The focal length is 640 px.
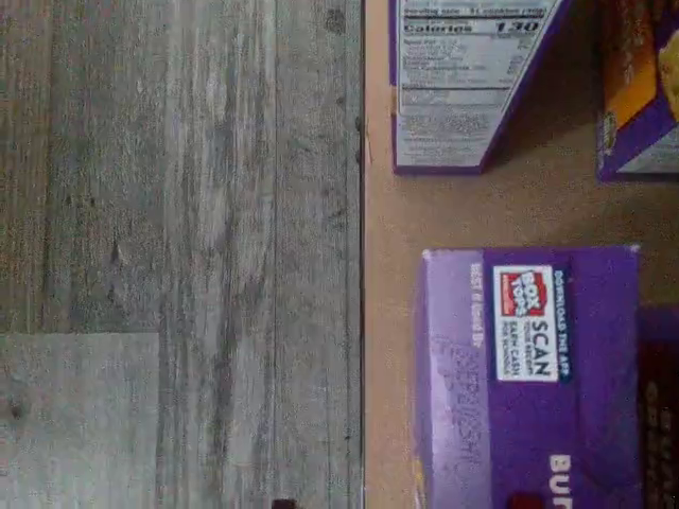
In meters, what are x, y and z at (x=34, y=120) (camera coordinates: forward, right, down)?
(0.442, -0.215, -0.100)

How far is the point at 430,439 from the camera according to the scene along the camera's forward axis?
141 millimetres

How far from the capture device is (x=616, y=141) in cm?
30.8

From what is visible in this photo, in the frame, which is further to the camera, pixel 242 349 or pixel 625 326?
pixel 242 349

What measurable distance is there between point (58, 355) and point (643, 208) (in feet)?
1.205

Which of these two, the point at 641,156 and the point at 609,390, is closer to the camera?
the point at 609,390

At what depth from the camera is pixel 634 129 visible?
28.4 cm

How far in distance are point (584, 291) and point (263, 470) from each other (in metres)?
0.315

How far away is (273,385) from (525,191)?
0.649 feet

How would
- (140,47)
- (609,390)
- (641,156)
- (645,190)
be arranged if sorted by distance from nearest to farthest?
(609,390)
(641,156)
(645,190)
(140,47)

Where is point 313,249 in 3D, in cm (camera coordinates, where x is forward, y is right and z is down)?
(42.0, -2.3, -1.1)

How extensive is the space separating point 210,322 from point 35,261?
126 millimetres

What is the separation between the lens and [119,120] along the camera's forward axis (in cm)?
43.8

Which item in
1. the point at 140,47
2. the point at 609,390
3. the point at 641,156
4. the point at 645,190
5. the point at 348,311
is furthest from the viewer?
the point at 140,47

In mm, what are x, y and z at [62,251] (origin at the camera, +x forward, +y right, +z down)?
(431, -192, -9)

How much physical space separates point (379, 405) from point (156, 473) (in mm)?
168

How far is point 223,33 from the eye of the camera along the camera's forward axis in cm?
43.9

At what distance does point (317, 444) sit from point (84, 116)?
0.271m

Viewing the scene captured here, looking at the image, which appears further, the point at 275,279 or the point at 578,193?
the point at 275,279

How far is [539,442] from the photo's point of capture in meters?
0.133

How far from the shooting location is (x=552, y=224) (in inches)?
13.43

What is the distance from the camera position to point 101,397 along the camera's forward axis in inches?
16.52

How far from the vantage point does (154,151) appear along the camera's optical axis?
17.07 inches
